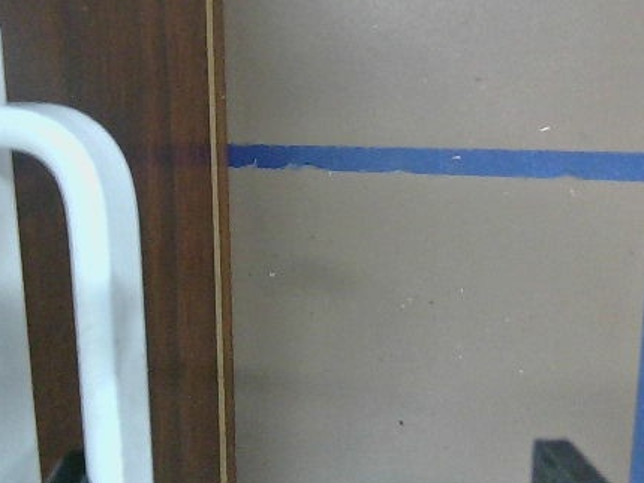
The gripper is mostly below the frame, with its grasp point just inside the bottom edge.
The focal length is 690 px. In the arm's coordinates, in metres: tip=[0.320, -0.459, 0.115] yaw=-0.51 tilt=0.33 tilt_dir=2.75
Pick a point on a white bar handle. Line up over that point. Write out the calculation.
White bar handle: pixel (105, 293)
Spot straight below the gripper: (392, 314)
Gap right in the image ≈ -0.025 m
Gap up in the image ≈ 0.049 m
Image right, in the arm's axes = (cos(yaw), sin(yaw)) = (cos(-0.51), sin(-0.51)) = (0.873, -0.488)
Image up, in the arm's axes = (-sin(yaw), cos(yaw)) = (0.488, 0.873)
Move = gap right × image right + gap up × image up = -0.025 × (0.873, -0.488) + 0.049 × (0.488, 0.873) = (0.002, 0.055) m
Target = tip + move = (0.320, -0.459) + (0.002, 0.055) = (0.322, -0.404) m
Length of the move = √(0.002² + 0.055²) = 0.055 m
Lined up already (within 0.02 m)? 0.055 ≥ 0.02, so no
